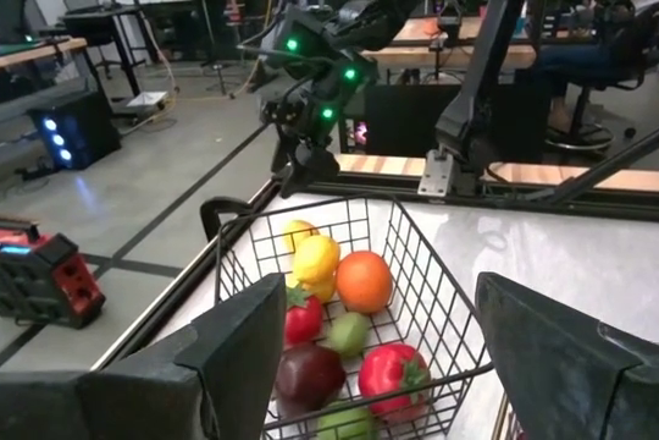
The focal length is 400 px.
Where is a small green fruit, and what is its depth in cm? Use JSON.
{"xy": [347, 337], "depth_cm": 42.8}
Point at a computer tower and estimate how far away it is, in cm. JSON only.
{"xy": [73, 124], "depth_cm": 300.8}
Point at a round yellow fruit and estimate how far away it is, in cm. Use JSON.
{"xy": [317, 254], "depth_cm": 48.1}
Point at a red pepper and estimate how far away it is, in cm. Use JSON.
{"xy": [393, 370], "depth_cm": 35.8}
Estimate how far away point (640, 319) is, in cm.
46.6
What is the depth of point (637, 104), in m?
3.341
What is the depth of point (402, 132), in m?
1.885
